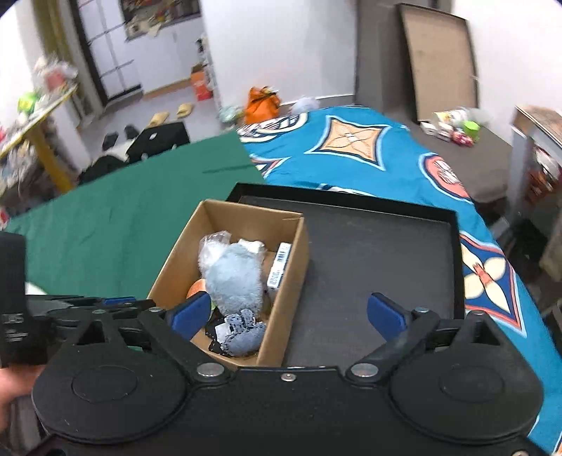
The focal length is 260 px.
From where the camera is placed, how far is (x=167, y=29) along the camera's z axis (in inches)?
68.45

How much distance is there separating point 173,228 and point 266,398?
49.2 cm

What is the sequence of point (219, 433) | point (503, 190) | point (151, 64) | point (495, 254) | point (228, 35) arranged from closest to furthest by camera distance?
point (219, 433) < point (495, 254) < point (503, 190) < point (228, 35) < point (151, 64)

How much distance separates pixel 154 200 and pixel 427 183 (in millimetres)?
600

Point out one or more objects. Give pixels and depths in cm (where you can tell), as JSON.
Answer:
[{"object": "grey-blue plush", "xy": [235, 277], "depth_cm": 30.3}, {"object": "blue patterned cover", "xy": [351, 147], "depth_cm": 58.2}, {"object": "denim pouch", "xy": [244, 333], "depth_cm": 28.4}, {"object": "orange bag", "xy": [262, 102], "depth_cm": 134.2}, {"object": "small blue-white carton", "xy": [279, 265]}, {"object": "black tray", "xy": [369, 267], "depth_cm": 38.3}]

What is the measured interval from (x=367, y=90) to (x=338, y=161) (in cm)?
126.0

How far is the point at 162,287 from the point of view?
0.955 ft

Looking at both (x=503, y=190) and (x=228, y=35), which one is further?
(x=228, y=35)

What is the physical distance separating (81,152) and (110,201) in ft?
4.778

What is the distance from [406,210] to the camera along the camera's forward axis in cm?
41.8

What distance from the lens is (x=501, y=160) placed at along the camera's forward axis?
576mm

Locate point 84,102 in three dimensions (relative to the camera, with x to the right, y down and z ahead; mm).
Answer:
(-2489, -1573, 2174)

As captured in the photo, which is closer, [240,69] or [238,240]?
[238,240]

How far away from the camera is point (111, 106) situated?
240.3 cm

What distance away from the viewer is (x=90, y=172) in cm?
111.2

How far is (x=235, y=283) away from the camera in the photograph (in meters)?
0.300

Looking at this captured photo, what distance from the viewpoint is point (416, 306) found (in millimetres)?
336

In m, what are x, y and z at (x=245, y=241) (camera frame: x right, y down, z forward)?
(-0.064, 0.015, 0.392)
